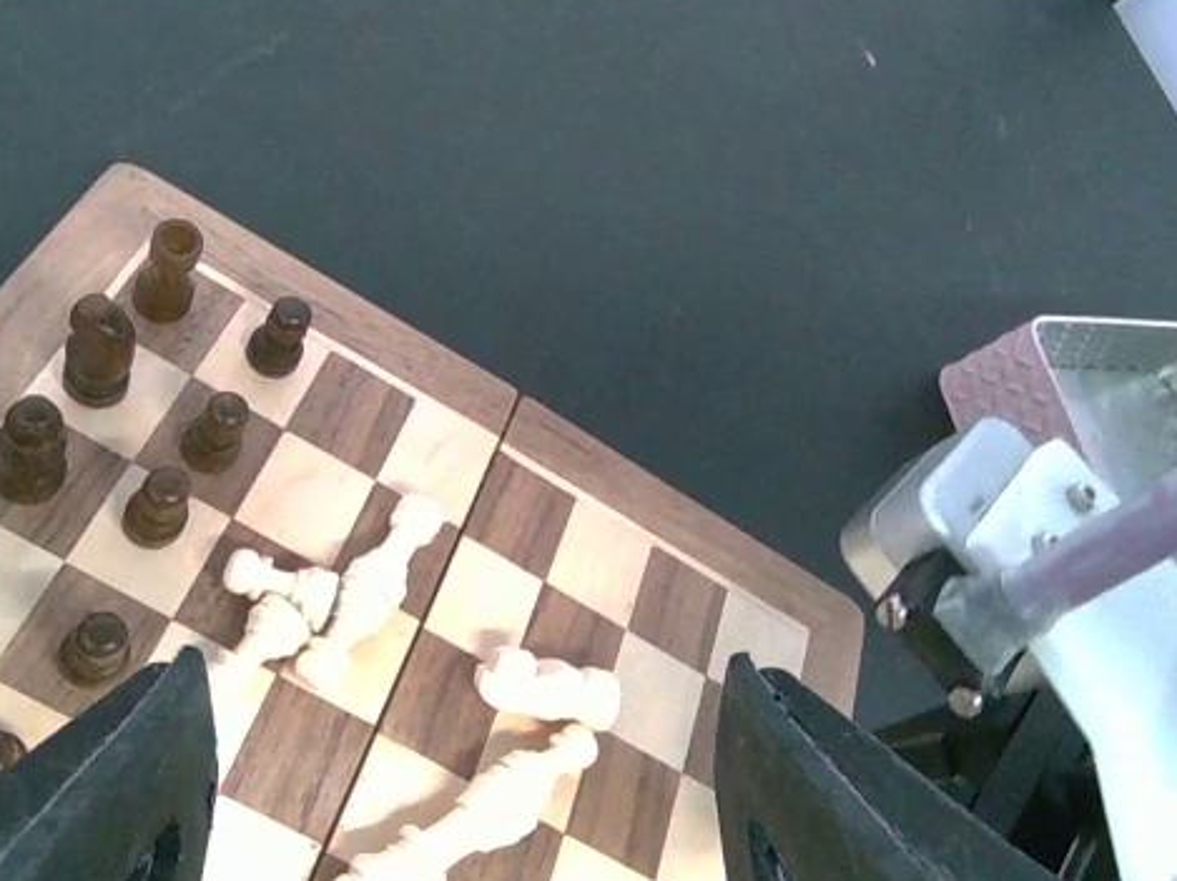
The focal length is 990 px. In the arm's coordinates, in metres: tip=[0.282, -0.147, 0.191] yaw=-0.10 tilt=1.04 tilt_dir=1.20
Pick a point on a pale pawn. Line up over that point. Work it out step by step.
Pale pawn: at (518, 683)
Going straight down, the gripper lands at: (159, 854)
Offset right in the image ≈ 0.078 m
Offset up in the image ≈ 0.042 m
Image right, in the arm's axes = (cos(yaw), sin(yaw)) = (cos(-0.10), sin(-0.10)) = (0.995, -0.100)
Image up, in the arm's axes = (-sin(yaw), cos(yaw)) = (0.100, 0.995)
Move = offset right · image right + offset up · image up = 0.078 · (0.995, -0.100) + 0.042 · (0.100, 0.995) = (0.082, 0.034) m
Target = tip + move = (0.282, -0.147) + (0.082, 0.034) = (0.364, -0.113) m
Distance to move = √(0.082² + 0.034²) = 0.089 m
Lined up already (within 0.02 m)? 0.089 ≥ 0.02, so no
